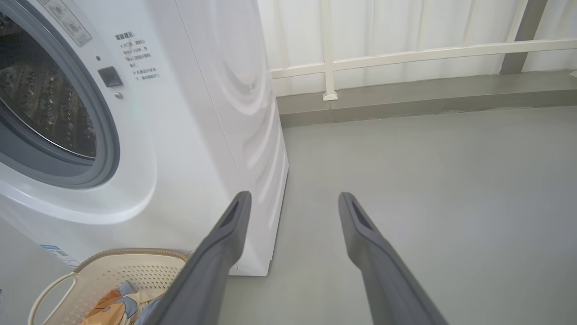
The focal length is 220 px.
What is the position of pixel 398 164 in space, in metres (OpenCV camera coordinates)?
(0.386, -0.056, 0.767)

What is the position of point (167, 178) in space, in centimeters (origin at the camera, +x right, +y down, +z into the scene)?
(-18.1, -0.3, 33.2)

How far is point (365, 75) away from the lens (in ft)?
3.875

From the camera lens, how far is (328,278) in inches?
19.83

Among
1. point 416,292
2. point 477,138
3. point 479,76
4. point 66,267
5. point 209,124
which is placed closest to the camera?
point 416,292

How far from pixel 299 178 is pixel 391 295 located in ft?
2.430

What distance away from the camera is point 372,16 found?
3.113ft

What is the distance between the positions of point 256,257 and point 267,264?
0.070 metres

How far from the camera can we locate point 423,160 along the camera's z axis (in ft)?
2.478

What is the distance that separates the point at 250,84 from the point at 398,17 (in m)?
0.890

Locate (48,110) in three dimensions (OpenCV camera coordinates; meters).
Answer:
(-0.532, -0.155, 0.468)

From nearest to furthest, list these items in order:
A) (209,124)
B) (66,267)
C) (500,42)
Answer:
1. (209,124)
2. (66,267)
3. (500,42)

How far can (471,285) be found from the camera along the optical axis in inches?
17.25

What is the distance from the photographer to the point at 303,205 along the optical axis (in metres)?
0.695

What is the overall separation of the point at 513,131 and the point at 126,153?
1190mm

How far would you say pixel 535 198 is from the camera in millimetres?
560

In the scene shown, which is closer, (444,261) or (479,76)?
(444,261)

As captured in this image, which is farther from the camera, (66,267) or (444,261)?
(66,267)

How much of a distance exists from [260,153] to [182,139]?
0.743 ft

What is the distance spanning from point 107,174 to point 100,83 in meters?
0.166

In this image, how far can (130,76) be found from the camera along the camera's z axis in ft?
0.783

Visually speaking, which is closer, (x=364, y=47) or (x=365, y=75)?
(x=364, y=47)

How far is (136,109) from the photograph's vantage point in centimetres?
28.2
